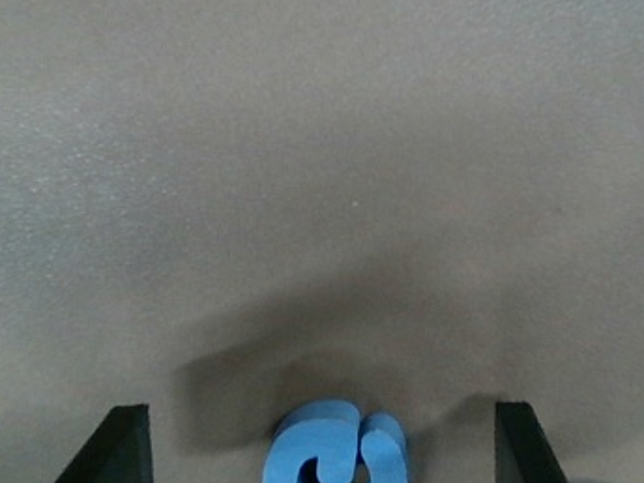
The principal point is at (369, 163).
1. Suppose the fingertips of the gripper sit at the origin. Along the camera axes, x right, y up, z backward, where is the blue curled letter, in inches?
(0.1, -0.2, 0.5)
